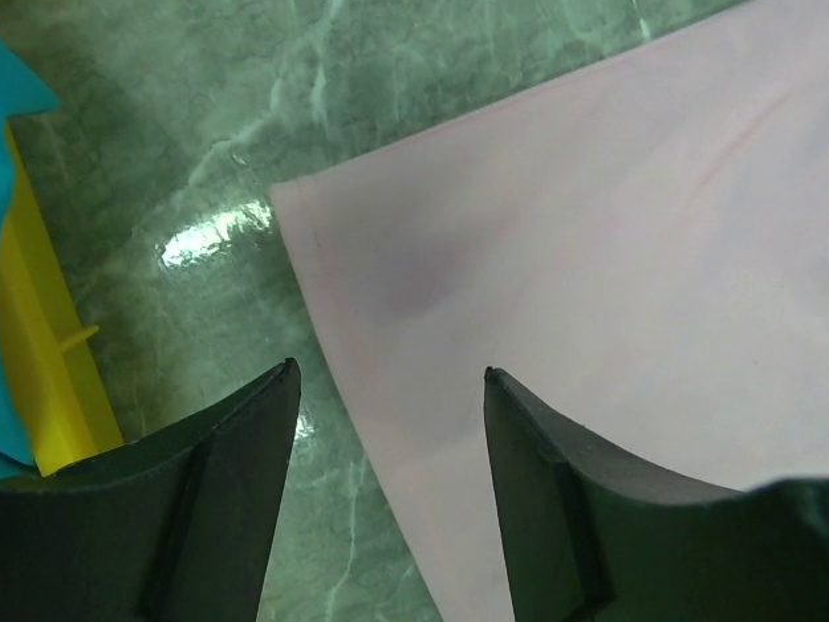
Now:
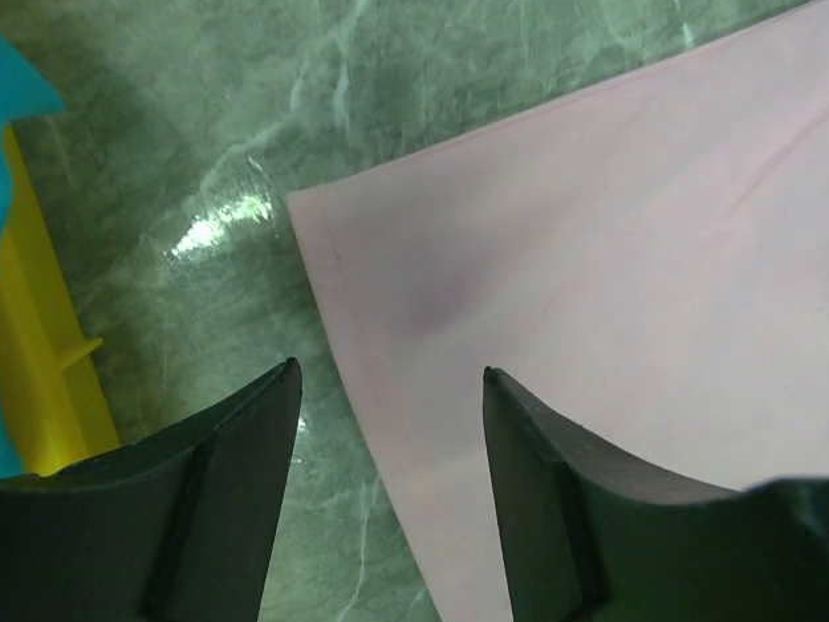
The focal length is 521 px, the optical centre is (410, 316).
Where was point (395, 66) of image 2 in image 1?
[369, 65]
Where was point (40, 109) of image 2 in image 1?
[37, 106]
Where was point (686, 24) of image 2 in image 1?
[642, 19]
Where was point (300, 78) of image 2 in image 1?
[279, 78]
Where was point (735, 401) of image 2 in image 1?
[706, 377]
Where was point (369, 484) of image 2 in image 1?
[356, 463]
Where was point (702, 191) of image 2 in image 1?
[665, 176]
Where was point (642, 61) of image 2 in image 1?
[603, 55]
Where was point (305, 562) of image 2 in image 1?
[298, 540]
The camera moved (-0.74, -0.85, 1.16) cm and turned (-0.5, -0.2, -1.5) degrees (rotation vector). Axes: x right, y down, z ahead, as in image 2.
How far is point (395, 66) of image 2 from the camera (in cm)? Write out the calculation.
Match in image 1: (369, 65)
Lens distortion: small
With the camera's turn undone = (369, 65) rotated by (0.5, 0.2, 1.5) degrees = (377, 58)
Disparity in x = 377 - 395 = -18 px
Pixels from centre = 377 - 410 = -33 px
Depth = (focal length * move right - pixels from centre * move ahead) / disparity = (521 * (-0.74) - (-33) * 1.16) / (-18) = (-385.54 - (-38.28)) / (-18) = -347.26 / (-18) = 19.3 cm
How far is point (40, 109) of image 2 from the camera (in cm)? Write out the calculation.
Match in image 1: (37, 106)
Lens distortion: small
With the camera's turn undone = (37, 106) rotated by (0.5, 0.2, 1.5) degrees = (44, 92)
Disparity in y = 92 - 109 = -17 px
Pixels from centre = 92 - 316 = -224 px
Depth = (focal length * move down - pixels from centre * move ahead) / disparity = (521 * (-0.85) - (-224) * 1.16) / (-17) = (-442.85 - (-259.84)) / (-17) = -183.01 / (-17) = 10.8 cm
